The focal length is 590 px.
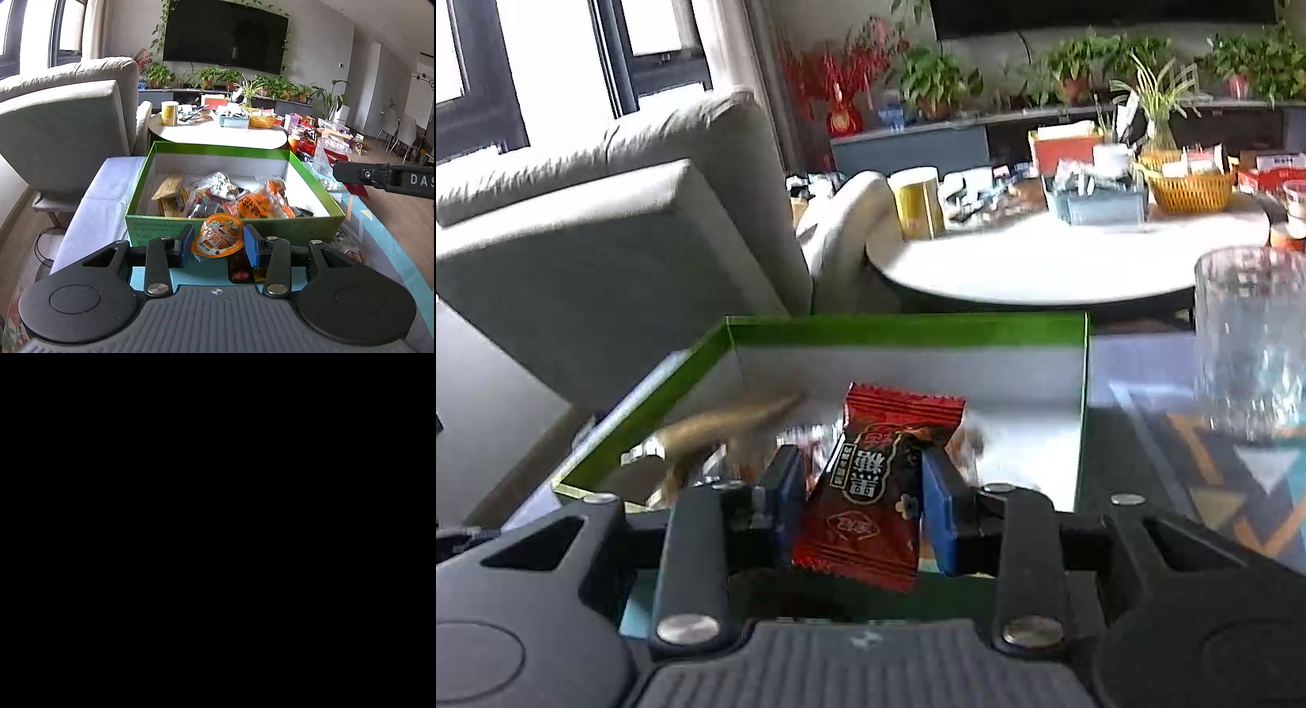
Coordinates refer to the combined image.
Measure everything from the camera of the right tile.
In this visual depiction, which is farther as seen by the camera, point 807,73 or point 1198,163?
point 807,73

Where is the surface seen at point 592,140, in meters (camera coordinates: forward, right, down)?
(0.689, -0.374, -0.282)

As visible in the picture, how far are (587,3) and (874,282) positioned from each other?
157.7 centimetres

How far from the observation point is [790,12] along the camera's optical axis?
237.0 centimetres

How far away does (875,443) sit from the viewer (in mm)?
139

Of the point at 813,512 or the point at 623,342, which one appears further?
the point at 623,342

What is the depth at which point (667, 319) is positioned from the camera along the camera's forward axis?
30.36 inches

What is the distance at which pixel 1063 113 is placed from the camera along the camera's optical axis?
2146 mm

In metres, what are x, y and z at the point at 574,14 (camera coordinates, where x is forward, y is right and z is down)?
(1.558, -1.003, -1.129)

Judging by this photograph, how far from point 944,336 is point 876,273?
24.75 inches

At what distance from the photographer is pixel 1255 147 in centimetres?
203.4

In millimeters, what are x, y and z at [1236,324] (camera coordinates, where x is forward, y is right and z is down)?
(282, 204, -14)

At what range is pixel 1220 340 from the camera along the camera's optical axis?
298mm

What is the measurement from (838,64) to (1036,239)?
73.32 inches

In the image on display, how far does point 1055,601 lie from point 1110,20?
2674 millimetres

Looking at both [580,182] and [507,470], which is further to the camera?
[507,470]

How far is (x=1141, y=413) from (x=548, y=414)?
1.444 meters

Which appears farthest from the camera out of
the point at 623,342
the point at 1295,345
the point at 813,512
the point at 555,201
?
the point at 623,342

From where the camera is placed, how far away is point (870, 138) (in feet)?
7.915

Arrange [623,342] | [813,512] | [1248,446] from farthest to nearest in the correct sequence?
[623,342]
[1248,446]
[813,512]

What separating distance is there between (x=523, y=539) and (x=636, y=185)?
0.624 m

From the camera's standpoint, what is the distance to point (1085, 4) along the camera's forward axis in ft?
6.790

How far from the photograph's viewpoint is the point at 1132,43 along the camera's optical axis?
6.632 ft
